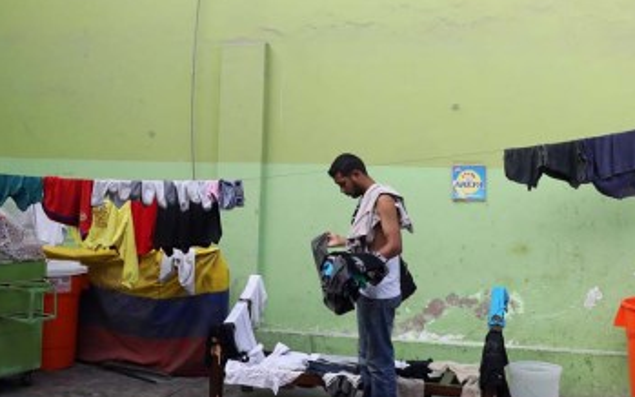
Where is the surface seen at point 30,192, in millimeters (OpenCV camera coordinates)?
(-2372, -52, 6946)

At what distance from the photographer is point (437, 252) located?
775 centimetres

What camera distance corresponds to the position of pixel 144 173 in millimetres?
8314

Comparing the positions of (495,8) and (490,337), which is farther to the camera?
(495,8)

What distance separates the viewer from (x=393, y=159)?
25.8 ft

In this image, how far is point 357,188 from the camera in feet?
19.7

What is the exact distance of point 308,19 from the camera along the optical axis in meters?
8.04

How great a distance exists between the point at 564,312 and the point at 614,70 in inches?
84.2

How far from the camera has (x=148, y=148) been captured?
27.4ft

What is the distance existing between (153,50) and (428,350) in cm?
389

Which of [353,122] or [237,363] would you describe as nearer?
[237,363]

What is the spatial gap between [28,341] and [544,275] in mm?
4444

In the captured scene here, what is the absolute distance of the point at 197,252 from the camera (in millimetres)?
7665

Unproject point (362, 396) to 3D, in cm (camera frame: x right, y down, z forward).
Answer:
(32, 140, 622)

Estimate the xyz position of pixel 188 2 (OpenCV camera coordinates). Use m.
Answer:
(-1.28, -1.93, 8.30)

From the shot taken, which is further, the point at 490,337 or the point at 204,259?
the point at 204,259

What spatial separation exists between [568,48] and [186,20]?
3601 mm

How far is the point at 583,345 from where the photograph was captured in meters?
7.51

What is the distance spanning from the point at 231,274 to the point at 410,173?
6.23 ft

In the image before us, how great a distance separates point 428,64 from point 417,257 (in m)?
1.75

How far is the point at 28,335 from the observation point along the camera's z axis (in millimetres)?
7099
